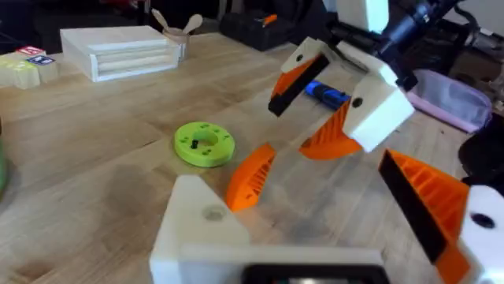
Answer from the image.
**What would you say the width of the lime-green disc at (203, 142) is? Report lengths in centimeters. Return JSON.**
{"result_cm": 8.8}

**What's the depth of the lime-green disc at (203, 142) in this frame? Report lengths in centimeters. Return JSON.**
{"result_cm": 44.6}

